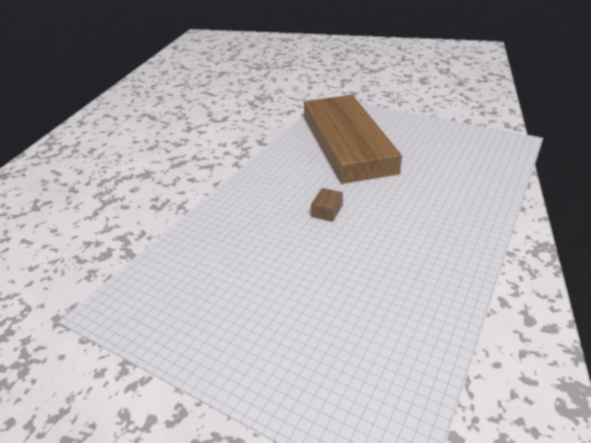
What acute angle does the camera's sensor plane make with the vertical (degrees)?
39
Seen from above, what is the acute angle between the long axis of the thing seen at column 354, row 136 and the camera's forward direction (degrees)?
11
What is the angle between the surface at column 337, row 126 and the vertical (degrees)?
90
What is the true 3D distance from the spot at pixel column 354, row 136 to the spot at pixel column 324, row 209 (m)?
0.124
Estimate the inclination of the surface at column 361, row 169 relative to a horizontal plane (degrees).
90
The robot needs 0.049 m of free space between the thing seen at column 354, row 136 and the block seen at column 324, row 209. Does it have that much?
No
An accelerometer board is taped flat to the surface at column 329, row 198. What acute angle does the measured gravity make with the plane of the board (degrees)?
90
